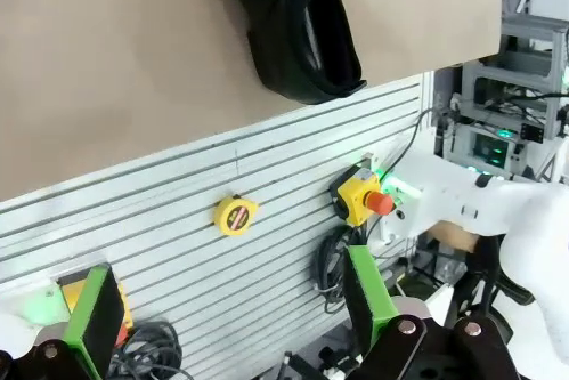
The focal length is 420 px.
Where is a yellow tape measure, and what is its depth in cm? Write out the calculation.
Pixel: (235, 212)
Opposite edges: (224, 234), (241, 198)
Apparent span = sqrt((241 - 224)^2 + (234 - 198)^2) = 40 px
Actual span ≈ 6.0 cm
Depth = focal length * actual span / apparent span = 420 * 6.0 / 40 = 63.0 cm
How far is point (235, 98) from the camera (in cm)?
41.6
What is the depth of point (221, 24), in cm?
38.6
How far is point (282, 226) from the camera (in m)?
0.705
